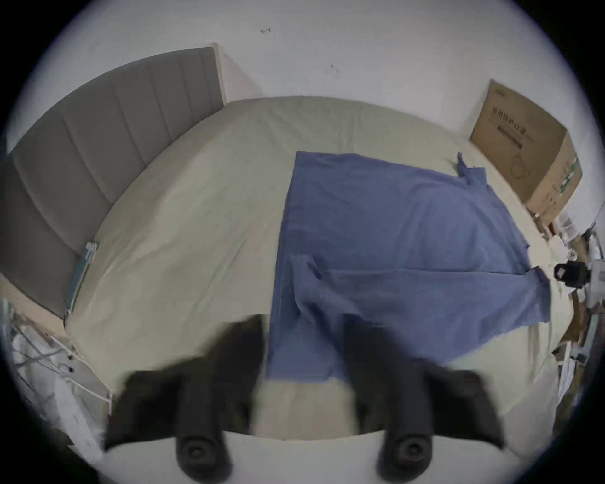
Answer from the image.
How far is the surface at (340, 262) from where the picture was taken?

roughly 207 millimeters

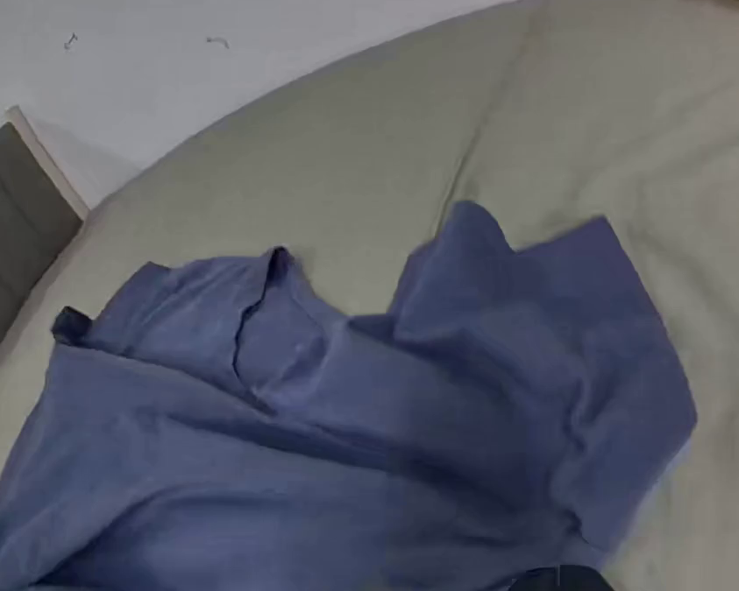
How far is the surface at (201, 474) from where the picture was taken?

roughly 251 millimeters

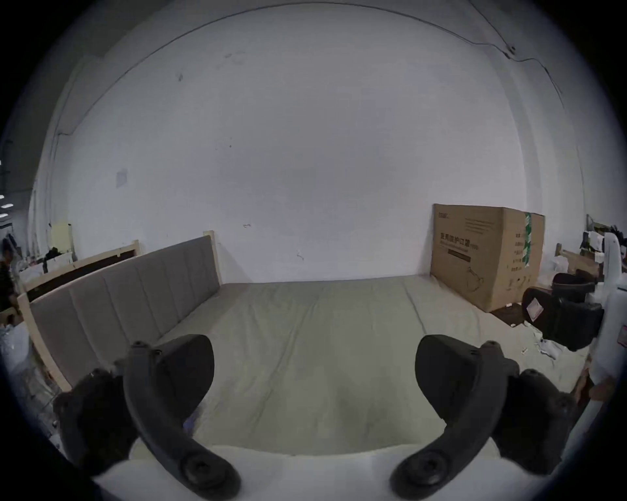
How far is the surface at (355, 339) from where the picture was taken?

roughly 614 millimeters

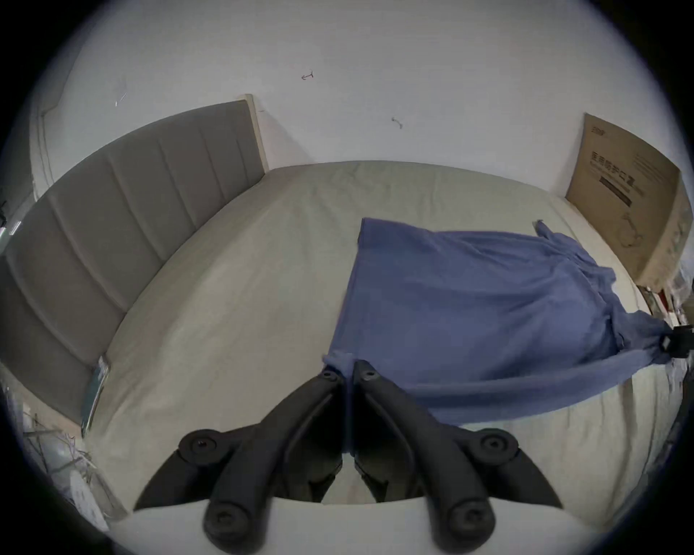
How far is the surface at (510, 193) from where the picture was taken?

roughly 523 millimeters

